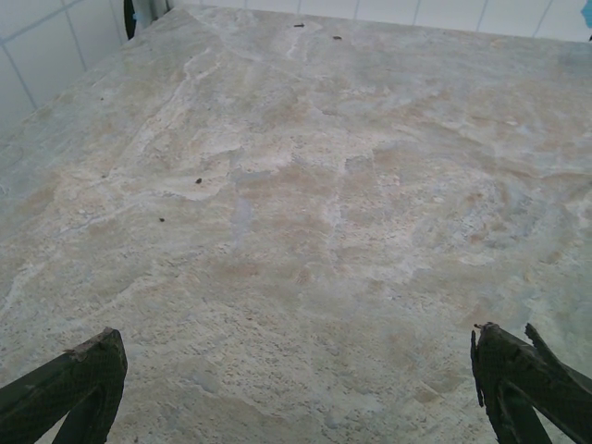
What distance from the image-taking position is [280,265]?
0.570 ft

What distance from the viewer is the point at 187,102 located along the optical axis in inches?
10.97

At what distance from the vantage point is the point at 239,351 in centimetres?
14.3

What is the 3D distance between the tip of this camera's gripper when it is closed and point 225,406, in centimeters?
5.3

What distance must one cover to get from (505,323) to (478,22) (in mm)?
438

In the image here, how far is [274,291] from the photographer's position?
163mm

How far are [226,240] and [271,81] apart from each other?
18.0cm

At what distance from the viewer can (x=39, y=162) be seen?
22.1 cm

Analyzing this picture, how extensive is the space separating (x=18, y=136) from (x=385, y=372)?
0.27 meters

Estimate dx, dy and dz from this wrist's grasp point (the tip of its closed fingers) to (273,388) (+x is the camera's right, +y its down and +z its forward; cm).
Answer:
(-0.9, 2.8, 3.9)

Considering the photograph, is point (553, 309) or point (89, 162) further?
point (89, 162)

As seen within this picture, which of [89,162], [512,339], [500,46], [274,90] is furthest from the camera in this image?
[500,46]

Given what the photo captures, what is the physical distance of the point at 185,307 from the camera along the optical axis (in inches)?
6.13

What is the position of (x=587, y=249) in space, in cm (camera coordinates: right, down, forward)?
(15.4, 1.3, 18.8)

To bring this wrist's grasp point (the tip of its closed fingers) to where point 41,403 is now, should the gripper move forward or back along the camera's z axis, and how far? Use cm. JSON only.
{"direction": "back", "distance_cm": 3.0}

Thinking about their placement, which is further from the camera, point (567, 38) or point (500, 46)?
point (567, 38)

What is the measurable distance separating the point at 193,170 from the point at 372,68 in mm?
206

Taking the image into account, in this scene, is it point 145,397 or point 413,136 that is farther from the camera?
point 413,136

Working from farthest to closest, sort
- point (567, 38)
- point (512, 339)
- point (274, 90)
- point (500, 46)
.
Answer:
point (567, 38) → point (500, 46) → point (274, 90) → point (512, 339)

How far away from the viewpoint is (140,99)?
0.28 m

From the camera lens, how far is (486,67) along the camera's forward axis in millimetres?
347

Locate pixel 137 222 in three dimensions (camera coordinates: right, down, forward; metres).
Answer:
(-0.083, -0.001, 0.190)

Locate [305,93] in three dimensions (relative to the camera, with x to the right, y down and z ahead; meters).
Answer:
(0.009, -0.106, 0.295)

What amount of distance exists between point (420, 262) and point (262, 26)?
0.34 meters

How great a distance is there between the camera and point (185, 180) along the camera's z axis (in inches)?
8.44

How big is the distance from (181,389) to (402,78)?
30.4cm

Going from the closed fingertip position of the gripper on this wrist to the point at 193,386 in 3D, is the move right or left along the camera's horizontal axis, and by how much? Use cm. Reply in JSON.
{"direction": "left", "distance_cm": 3.9}
